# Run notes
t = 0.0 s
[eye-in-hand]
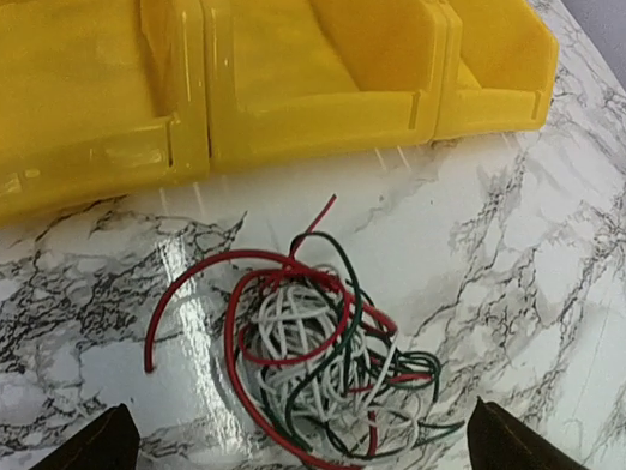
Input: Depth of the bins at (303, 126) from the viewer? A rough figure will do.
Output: 171 millimetres.
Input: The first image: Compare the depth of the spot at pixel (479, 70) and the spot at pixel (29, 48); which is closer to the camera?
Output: The spot at pixel (29, 48).
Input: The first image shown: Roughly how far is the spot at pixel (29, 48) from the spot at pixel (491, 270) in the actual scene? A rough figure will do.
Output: 306 millimetres.
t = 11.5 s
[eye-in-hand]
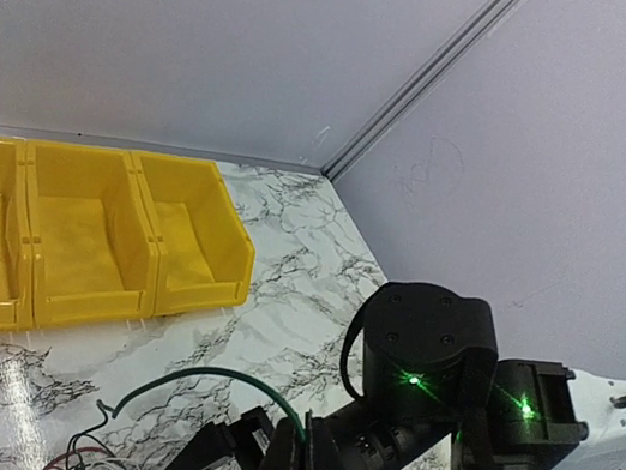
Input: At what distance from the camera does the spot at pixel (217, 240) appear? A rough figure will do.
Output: 482 millimetres.
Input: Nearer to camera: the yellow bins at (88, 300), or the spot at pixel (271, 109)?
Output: The yellow bins at (88, 300).
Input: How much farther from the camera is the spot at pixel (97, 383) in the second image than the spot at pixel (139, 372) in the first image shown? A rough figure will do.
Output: 169 millimetres.
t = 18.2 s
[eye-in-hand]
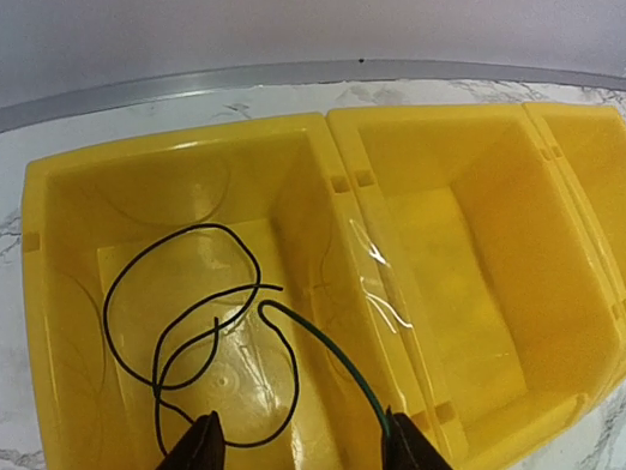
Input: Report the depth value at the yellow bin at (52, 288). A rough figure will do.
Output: 112 millimetres.
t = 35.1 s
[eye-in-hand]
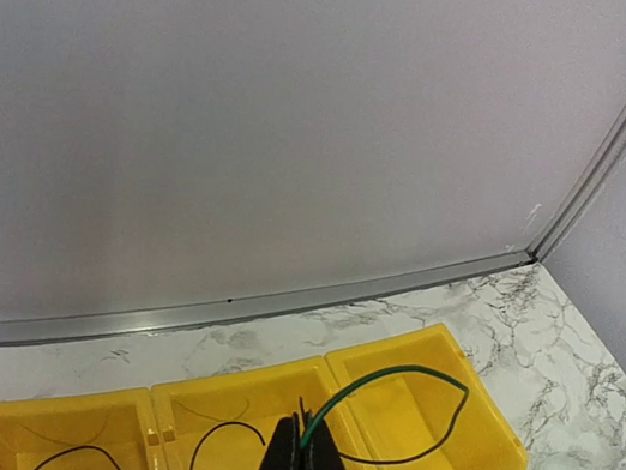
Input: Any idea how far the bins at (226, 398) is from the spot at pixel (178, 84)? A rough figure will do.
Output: 200 millimetres.
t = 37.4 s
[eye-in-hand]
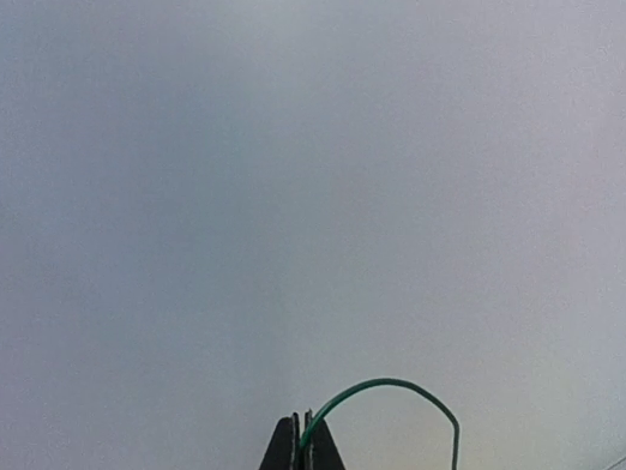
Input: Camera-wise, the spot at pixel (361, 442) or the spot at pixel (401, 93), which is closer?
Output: The spot at pixel (401, 93).
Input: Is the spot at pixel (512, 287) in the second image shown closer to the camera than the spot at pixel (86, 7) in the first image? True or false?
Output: False.
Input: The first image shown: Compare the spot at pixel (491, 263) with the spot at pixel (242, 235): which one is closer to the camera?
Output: The spot at pixel (242, 235).
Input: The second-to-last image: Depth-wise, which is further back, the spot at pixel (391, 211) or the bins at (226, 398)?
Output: The spot at pixel (391, 211).
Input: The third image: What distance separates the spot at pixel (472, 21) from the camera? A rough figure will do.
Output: 288 millimetres.
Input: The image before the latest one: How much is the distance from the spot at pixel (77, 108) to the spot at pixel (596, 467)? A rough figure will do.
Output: 590 millimetres.
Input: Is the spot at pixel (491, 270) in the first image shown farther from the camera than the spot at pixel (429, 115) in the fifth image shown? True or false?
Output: False.
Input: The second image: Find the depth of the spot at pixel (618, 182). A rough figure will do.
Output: 529 millimetres.
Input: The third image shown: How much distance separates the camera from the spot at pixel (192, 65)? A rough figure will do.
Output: 256 millimetres.
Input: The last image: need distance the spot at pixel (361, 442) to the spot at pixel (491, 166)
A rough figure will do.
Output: 325 millimetres.
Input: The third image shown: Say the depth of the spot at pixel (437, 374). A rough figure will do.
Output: 126 millimetres.
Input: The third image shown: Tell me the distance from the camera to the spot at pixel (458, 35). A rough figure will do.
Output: 303 millimetres.
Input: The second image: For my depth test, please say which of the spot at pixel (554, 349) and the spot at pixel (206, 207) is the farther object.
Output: The spot at pixel (554, 349).
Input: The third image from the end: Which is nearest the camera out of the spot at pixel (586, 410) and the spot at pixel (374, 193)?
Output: The spot at pixel (374, 193).
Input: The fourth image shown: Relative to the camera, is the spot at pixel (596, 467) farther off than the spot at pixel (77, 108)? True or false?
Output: True.
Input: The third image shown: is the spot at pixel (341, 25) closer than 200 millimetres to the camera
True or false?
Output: False.
